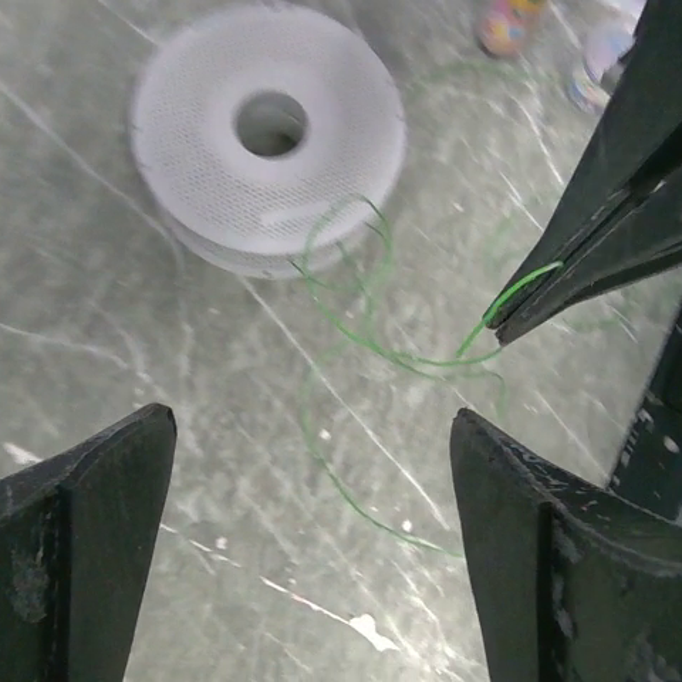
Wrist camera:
side shift to align with the white perforated plastic spool at 267,107: left by 5 centimetres
the white perforated plastic spool at 267,107 forward separation from the fingertips along the tool axis: 36 centimetres
